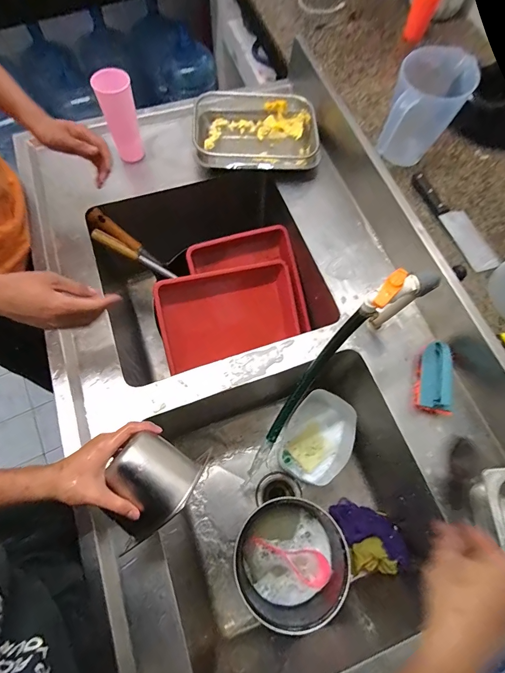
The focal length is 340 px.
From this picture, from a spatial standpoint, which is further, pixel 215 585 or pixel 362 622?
pixel 215 585

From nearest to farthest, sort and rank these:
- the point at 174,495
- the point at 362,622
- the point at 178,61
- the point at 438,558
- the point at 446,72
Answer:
the point at 438,558
the point at 174,495
the point at 362,622
the point at 446,72
the point at 178,61

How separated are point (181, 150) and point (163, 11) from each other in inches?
45.66

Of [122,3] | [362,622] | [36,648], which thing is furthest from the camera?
[122,3]

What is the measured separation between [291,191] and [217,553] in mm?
885

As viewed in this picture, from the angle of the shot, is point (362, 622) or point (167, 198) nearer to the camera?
point (362, 622)

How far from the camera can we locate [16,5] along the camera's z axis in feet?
3.768

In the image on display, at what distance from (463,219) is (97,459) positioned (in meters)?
0.859

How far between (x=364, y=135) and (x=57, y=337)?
83.7 cm

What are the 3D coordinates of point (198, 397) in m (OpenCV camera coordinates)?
(-0.102, 0.115, 0.644)

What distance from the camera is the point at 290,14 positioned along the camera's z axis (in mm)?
1054

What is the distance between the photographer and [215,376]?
2.153 feet

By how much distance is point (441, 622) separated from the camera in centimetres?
30.3

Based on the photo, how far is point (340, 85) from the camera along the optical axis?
0.943 m

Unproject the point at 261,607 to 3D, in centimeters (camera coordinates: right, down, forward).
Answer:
(2.0, 59.3, 74.0)

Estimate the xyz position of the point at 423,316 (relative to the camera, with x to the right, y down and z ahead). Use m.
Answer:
(0.352, -0.041, 0.712)

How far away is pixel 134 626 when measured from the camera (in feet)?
1.676

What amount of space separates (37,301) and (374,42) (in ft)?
3.789

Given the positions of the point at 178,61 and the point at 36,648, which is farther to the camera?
the point at 178,61

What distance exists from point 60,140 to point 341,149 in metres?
0.663

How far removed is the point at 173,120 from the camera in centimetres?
89.5

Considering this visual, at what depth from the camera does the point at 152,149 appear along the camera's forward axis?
34.44 inches

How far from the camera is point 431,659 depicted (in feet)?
0.945
